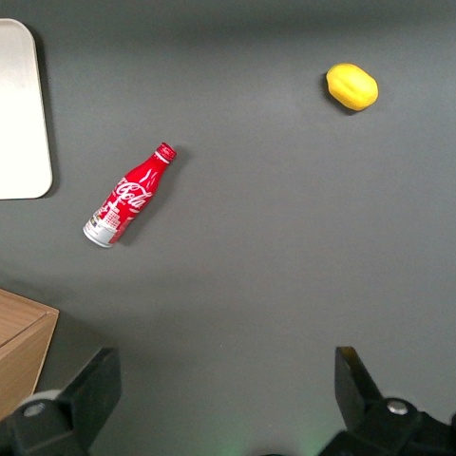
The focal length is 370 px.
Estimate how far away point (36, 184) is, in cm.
59.0
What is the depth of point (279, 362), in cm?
64.8
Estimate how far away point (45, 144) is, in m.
0.58
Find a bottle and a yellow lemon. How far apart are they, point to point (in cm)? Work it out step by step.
Bottle: at (135, 189), depth ~ 54.7 cm
Yellow lemon: at (352, 87), depth ~ 52.1 cm
Offset in the image plane ~ 34.9 cm
Depth offset = 54.7 - 52.1 = 2.6 cm
Total distance = sqrt(offset in the image plane**2 + depth offset**2) = sqrt(34.9**2 + 2.6**2) = 35.0 cm
